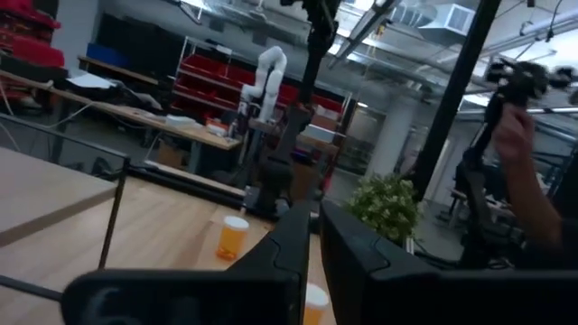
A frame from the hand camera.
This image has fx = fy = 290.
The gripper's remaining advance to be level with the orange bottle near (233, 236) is 33.9 cm.
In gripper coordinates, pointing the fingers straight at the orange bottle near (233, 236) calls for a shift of 11.2 cm left and 23.6 cm down.
